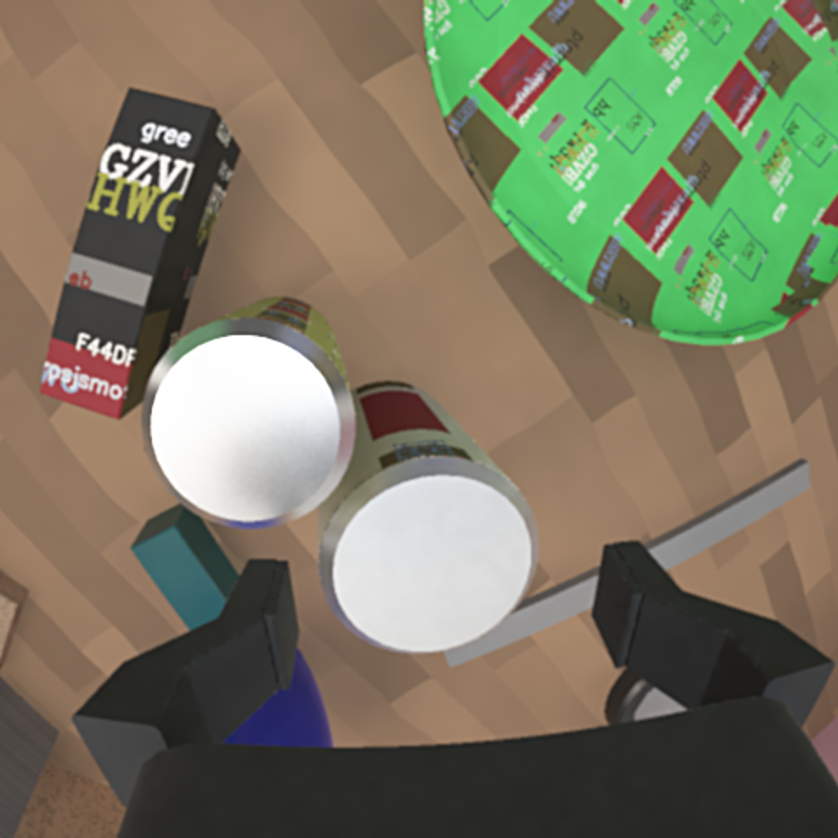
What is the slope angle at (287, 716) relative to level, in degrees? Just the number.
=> 87
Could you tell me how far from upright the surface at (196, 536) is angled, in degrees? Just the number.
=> 0
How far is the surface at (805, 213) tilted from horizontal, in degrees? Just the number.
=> 25
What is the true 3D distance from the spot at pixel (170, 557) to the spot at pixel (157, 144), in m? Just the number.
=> 0.173
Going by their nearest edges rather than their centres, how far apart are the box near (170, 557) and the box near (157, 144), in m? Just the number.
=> 0.058
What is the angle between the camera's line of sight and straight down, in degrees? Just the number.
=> 17
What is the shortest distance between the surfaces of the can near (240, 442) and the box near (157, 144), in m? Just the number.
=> 0.021
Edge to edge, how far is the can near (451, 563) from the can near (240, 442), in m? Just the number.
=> 0.007
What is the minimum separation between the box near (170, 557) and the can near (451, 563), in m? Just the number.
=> 0.065
